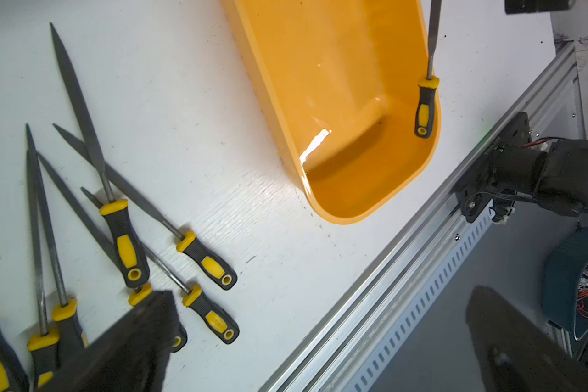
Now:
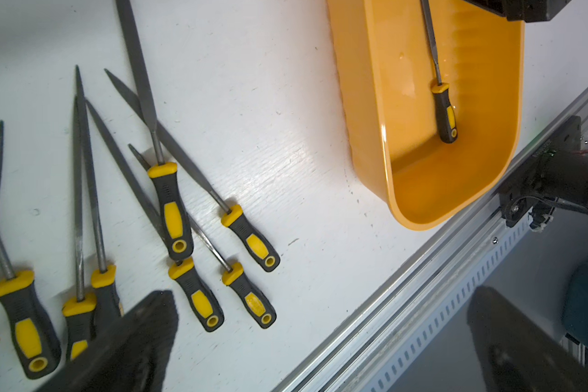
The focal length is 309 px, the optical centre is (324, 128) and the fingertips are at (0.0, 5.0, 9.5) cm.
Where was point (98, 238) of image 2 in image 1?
[57, 275]
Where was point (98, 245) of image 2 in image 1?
[58, 282]
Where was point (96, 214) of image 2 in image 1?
[54, 253]
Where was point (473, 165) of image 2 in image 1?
[403, 155]
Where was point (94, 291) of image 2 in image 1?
[57, 325]
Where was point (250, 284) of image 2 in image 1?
[211, 303]
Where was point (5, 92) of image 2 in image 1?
out of view
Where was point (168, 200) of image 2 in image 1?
[120, 233]
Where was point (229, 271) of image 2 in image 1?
[188, 293]
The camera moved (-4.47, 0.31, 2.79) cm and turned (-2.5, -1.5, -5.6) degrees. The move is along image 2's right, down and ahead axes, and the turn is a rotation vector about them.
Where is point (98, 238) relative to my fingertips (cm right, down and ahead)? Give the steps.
In image 1: (57, 275)
Lens distortion: small
Without the rotation = (57, 275) rotated by (2.5, 1.5, 5.6) degrees = (63, 231)
Shift in x = 63 - 98 = -35 px
Pixels from centre = 63 - 324 = -261 px
Depth = (focal length * move right - pixels from centre * move ahead) / shift = (309 * (-4.47) - (-261) * 2.79) / (-35) = (-1381.23 - (-728.19)) / (-35) = -653.04 / (-35) = 18.7 cm
Right of the camera: about -13.8 cm
Down from the camera: about 6.2 cm
Offset = (right, down, depth) - fingertips = (-13.8, 6.2, 18.7) - (0.0, 5.0, 9.5) = (-13.8, 1.2, 9.2) cm
Between the fingers? no
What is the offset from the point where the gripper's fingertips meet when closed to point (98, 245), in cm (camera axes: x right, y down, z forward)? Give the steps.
In image 1: (58, 282)
Lens distortion: small
Without the rotation = (58, 282) rotated by (2.5, 1.5, 5.6) degrees = (64, 237)
Shift in x = 64 - 98 = -34 px
Pixels from centre = 64 - 324 = -260 px
Depth = (focal length * move right - pixels from centre * move ahead) / shift = (309 * (-4.47) - (-260) * 2.79) / (-34) = (-1381.23 - (-725.4)) / (-34) = -655.83 / (-34) = 19.3 cm
Right of the camera: about -14.2 cm
Down from the camera: about 6.9 cm
Offset = (right, down, depth) - fingertips = (-14.2, 6.9, 19.3) - (0.0, 5.0, 9.5) = (-14.2, 1.9, 9.8) cm
Between the fingers? no
